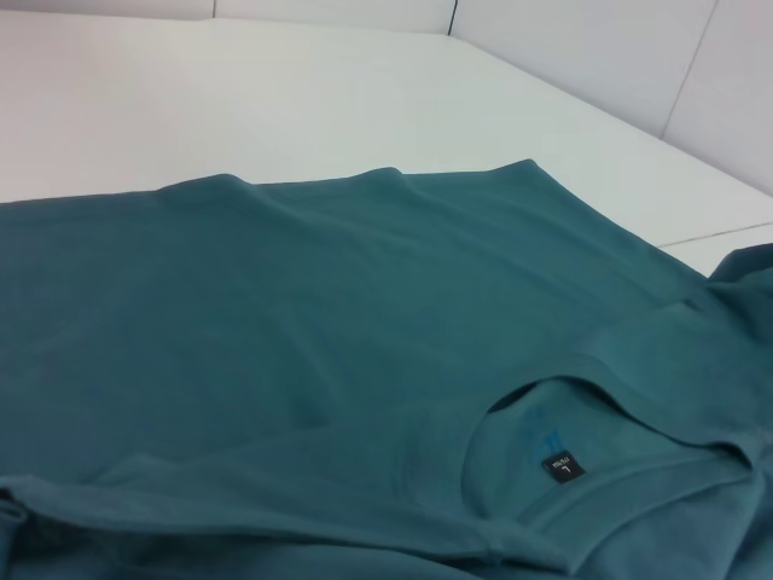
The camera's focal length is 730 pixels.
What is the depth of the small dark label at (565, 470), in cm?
33.0
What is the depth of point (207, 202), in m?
0.494
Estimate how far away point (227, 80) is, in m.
0.724
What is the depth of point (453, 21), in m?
1.120
